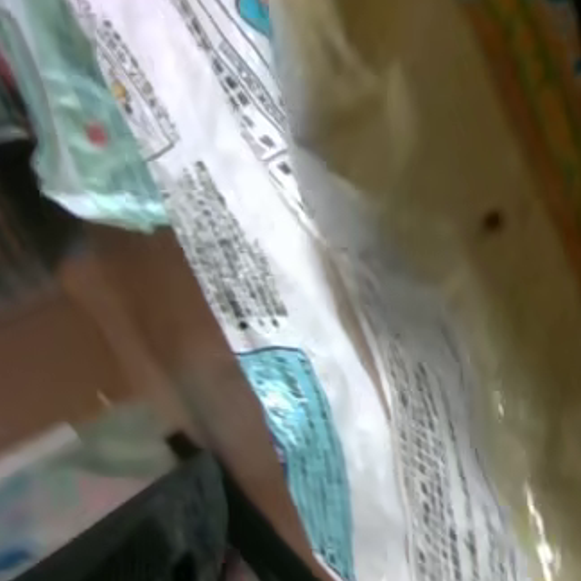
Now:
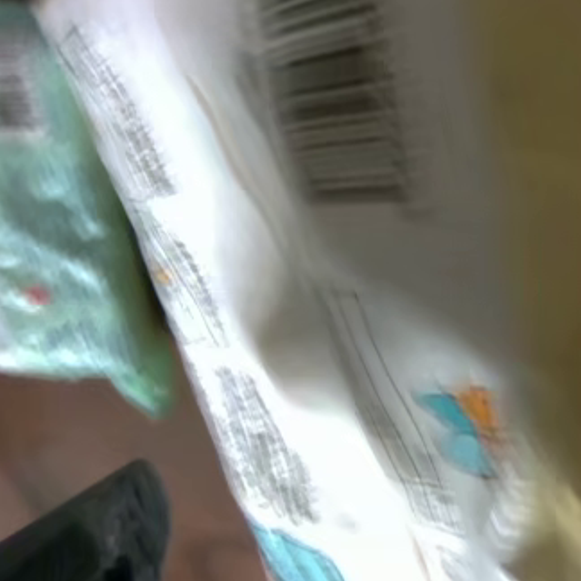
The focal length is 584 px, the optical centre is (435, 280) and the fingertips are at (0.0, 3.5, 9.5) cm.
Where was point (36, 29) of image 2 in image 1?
out of view
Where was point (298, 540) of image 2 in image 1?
[281, 345]
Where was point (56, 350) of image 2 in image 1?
[120, 192]
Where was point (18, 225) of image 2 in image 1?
[76, 63]
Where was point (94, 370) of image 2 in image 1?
[154, 213]
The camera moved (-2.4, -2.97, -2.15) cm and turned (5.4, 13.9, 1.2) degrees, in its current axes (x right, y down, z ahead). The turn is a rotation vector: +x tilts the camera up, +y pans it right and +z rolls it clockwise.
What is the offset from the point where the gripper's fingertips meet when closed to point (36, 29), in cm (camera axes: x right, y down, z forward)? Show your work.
Match in image 1: out of view, so can't triangulate
Estimated depth ≈ 14.6 cm
Right of the camera ≈ -10.1 cm
Down from the camera ≈ -6.4 cm
Offset = (right, down, depth) - fingertips = (-10.1, -6.4, 14.6) - (0.0, 3.5, 9.5) = (-10.1, -9.9, 5.1) cm
Is that point where the fingertips would close? no
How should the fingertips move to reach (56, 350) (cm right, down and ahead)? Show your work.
Match in image 1: (120, 192)
Lens distortion: small
Without the rotation = (120, 192) rotated by (-5.4, -13.9, -1.2) degrees = (-92, 246)
Shift in x = -92 - 56 = -148 px
Pixels from centre = -92 - 435 = -527 px
Depth = (focal length · move right - pixels from centre · move ahead) / shift = (584 · (-2.4) - (-527) · (-2.15)) / (-148) = (-1401.6 - 1133.05) / (-148) = -2534.65 / (-148) = 17.1 cm
Right of the camera = (x - centre x) · depth / focal length = (56 - 435) · 17.1 / 584 = -11.1 cm
Down from the camera = (y - centre y) · depth / focal length = (350 - 280) · 17.1 / 584 = 2.0 cm
Offset = (right, down, depth) - fingertips = (-11.1, 2.0, 17.1) - (0.0, 3.5, 9.5) = (-11.1, -1.5, 7.6) cm
Is that point where the fingertips would close? no
